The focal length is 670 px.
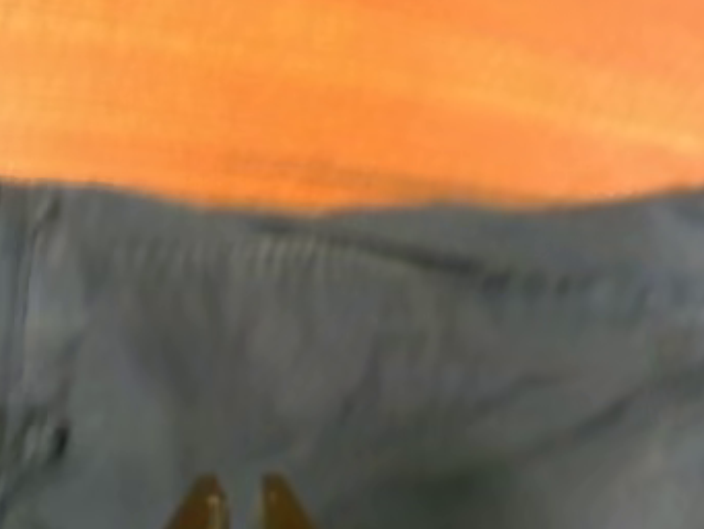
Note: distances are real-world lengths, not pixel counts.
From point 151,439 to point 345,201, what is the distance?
12.6 cm

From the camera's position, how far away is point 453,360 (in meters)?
0.28

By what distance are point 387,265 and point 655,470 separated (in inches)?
5.77

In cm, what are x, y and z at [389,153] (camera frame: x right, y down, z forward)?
(1.5, -4.9, 30.4)

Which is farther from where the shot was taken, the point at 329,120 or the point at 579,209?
the point at 579,209

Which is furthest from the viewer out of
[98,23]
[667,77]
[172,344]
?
[667,77]

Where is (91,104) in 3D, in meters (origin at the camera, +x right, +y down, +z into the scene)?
(-0.104, -0.064, 0.256)

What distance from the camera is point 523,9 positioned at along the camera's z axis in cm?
36.4

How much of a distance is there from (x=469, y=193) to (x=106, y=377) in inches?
7.07

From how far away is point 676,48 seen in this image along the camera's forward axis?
15.76 inches

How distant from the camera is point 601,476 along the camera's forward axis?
0.30m

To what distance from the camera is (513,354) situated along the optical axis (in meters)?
0.30

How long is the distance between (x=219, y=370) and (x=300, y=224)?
7.0cm

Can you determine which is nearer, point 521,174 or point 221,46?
point 221,46

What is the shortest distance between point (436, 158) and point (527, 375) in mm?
103

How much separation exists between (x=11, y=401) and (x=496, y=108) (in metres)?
0.25

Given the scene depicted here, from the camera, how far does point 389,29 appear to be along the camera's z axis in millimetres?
326

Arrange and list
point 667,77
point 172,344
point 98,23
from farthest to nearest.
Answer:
point 667,77 → point 98,23 → point 172,344

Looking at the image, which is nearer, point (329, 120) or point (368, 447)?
point (368, 447)

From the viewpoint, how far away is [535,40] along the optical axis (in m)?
0.36

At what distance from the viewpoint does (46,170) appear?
24.1 centimetres

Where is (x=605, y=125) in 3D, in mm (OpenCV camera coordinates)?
(126, -70, 362)

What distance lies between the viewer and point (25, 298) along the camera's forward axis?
224mm
